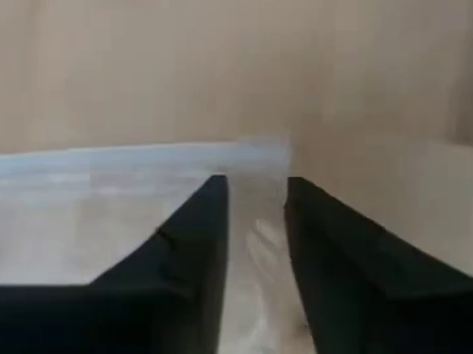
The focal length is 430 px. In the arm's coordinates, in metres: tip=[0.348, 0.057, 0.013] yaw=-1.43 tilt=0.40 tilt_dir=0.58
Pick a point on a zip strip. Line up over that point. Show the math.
Zip strip: pixel (57, 163)
Where the gripper would land: (262, 193)
Gap right in the image ≈ -0.062 m
Gap up in the image ≈ 0.008 m
Image right, in the arm's axes = (cos(yaw), sin(yaw)) = (cos(-1.43), sin(-1.43)) = (0.140, -0.990)
Image up, in the arm's axes = (-sin(yaw), cos(yaw)) = (0.990, 0.140)
Move = gap right * image right + gap up * image up = -0.062 * (0.140, -0.990) + 0.008 * (0.990, 0.140) = (-0.001, 0.062) m
New position = tip + move = (0.348, 0.057) + (-0.001, 0.062) = (0.347, 0.119) m
Distance to move = sqrt((-0.001)^2 + 0.062^2) = 0.062 m
Lined up before the move (within 0.02 m)? 0.062 >= 0.02, so no
